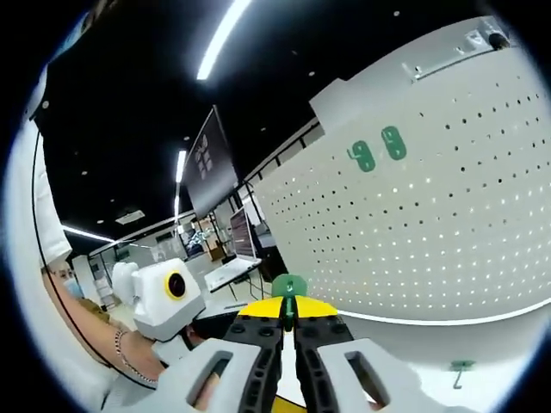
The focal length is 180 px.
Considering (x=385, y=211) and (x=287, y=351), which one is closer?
(x=385, y=211)

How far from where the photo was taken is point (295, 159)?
0.335 meters

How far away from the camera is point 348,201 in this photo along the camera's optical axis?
281 millimetres

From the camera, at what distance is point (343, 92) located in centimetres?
233.1

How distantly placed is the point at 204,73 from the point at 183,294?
6.639 ft

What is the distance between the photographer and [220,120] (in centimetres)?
60.6

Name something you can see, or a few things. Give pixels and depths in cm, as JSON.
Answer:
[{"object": "hook", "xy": [289, 286], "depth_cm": 12.5}]

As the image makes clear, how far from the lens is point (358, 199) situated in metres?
0.264

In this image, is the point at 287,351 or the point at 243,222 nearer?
the point at 287,351

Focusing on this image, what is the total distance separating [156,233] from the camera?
14.662 ft

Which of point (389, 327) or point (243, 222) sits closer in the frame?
point (389, 327)

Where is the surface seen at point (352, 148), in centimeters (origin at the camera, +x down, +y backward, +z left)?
(-9.2, -24.2, -9.7)

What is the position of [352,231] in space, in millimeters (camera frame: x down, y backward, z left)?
(33, -292, -112)

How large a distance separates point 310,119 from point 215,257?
400.8 centimetres

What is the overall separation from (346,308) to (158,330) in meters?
0.381

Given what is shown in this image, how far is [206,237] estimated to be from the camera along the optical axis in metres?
4.275

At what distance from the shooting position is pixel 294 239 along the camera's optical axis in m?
0.422

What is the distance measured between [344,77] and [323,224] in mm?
3099
